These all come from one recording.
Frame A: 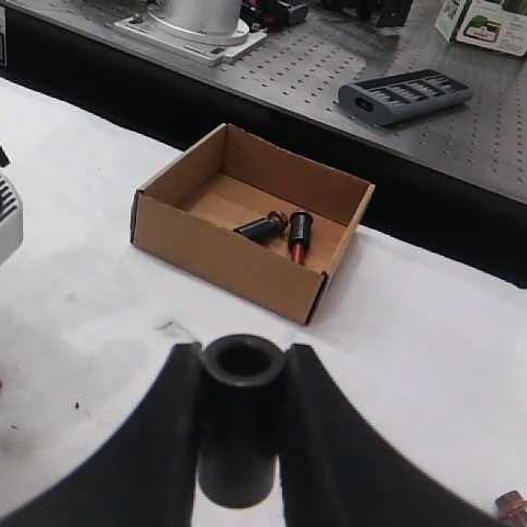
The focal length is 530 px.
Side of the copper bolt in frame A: right.
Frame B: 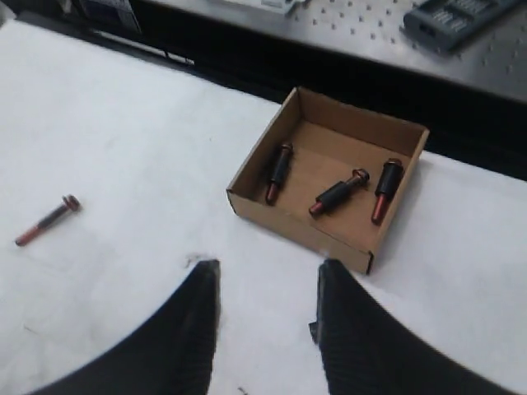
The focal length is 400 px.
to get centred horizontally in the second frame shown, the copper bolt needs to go right.
